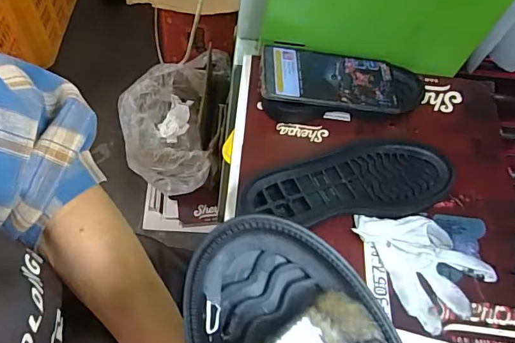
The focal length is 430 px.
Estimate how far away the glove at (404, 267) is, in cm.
44.8
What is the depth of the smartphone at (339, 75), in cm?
51.6
